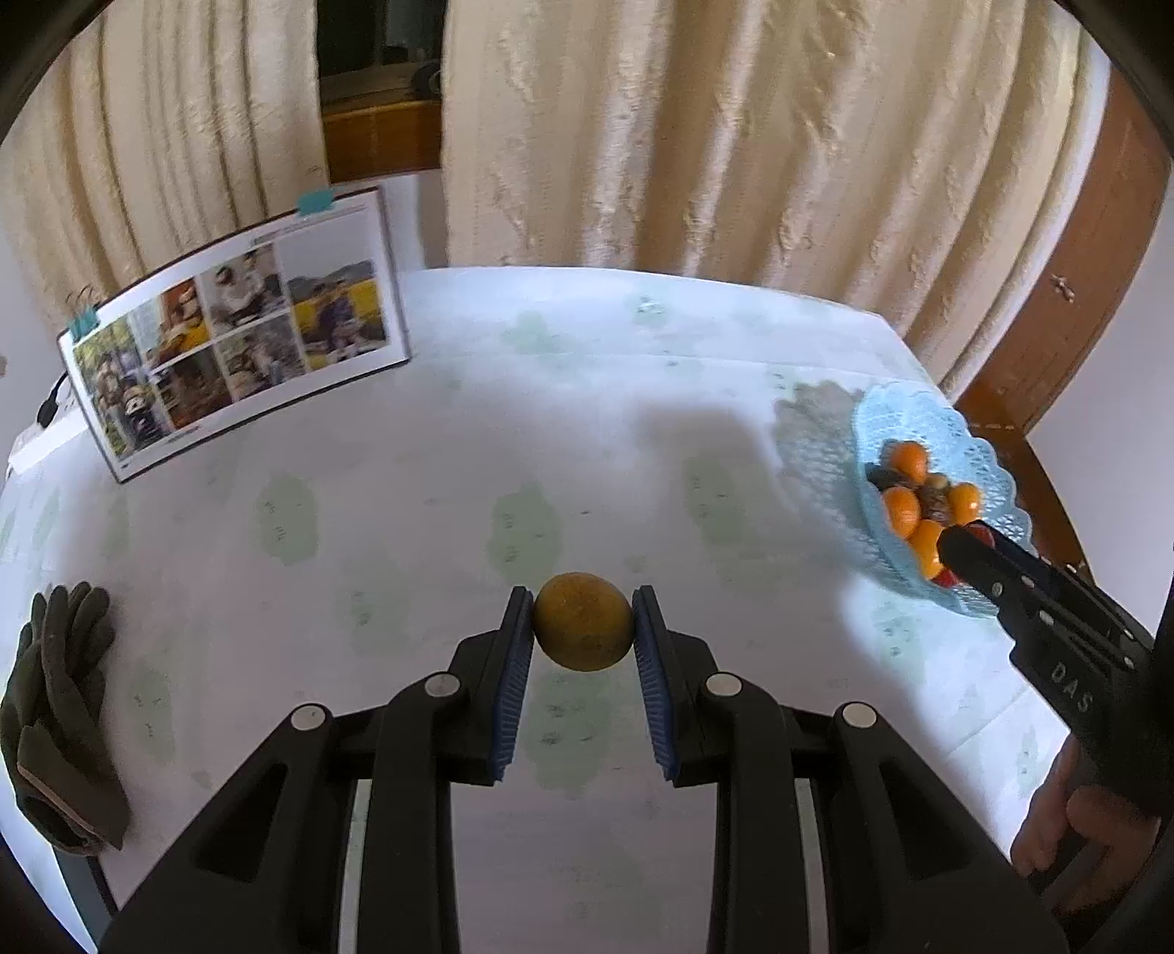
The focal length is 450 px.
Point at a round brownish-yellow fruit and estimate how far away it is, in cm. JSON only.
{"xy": [580, 614], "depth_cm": 11.1}
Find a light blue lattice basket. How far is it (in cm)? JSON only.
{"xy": [894, 412], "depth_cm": 31.8}
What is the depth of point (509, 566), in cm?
24.4
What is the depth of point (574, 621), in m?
0.111
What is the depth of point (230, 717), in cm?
16.5
